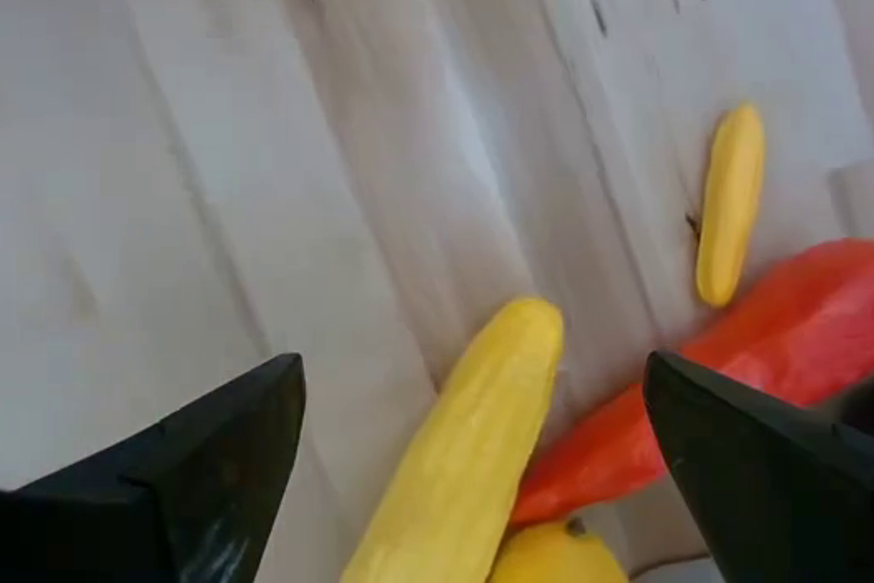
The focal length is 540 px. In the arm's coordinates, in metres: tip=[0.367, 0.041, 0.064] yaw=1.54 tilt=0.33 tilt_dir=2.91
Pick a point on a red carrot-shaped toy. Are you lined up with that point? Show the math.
Red carrot-shaped toy: at (751, 359)
Where the gripper would land: (441, 337)
Offset right in the image ≈ 0.091 m
Offset up in the image ≈ -0.005 m
Image right, in the arm's axes = (cos(yaw), sin(yaw)) = (cos(1.54), sin(1.54)) = (0.031, 1.000)
Image up, in the arm's axes = (-sin(yaw), cos(yaw)) = (-1.000, 0.031)
Move = offset right · image right + offset up · image up = 0.091 · (0.031, 1.000) + (-0.005) · (-1.000, 0.031) = (0.008, 0.091) m
New position = tip + move = (0.367, 0.041) + (0.008, 0.091) = (0.375, 0.132) m
Length of the move = √(0.008² + 0.091²) = 0.091 m
Lined up (within 0.02 m)? 0.091 ≥ 0.02, so no
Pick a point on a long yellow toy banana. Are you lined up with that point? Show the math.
Long yellow toy banana: at (472, 431)
Where the gripper would land: (441, 337)
Offset right in the image ≈ 0.006 m
Offset up in the image ≈ -0.024 m
Image right, in the arm's axes = (cos(yaw), sin(yaw)) = (cos(1.54), sin(1.54)) = (0.031, 1.000)
Image up, in the arm's axes = (-sin(yaw), cos(yaw)) = (-1.000, 0.031)
Move = offset right · image right + offset up · image up = 0.006 · (0.031, 1.000) + (-0.024) · (-1.000, 0.031) = (0.024, 0.005) m
New position = tip + move = (0.367, 0.041) + (0.024, 0.005) = (0.391, 0.046) m
Length of the move = √(0.024² + 0.005²) = 0.025 m
Lined up (within 0.02 m)? 0.025 ≥ 0.02, so no
